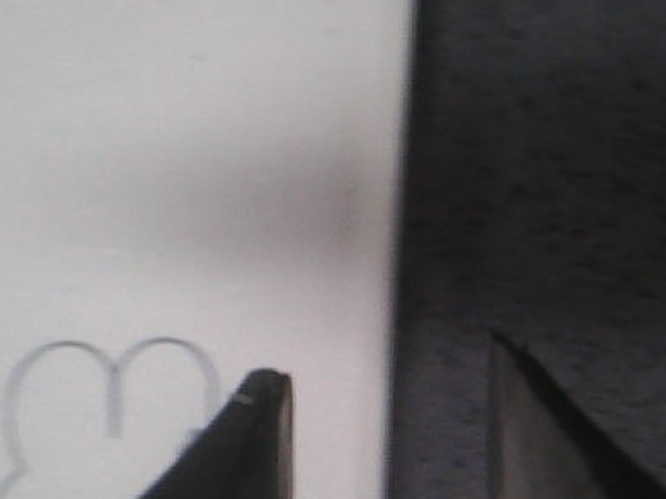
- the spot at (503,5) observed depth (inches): 7
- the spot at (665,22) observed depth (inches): 7
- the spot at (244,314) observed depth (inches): 8
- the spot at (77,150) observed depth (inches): 7
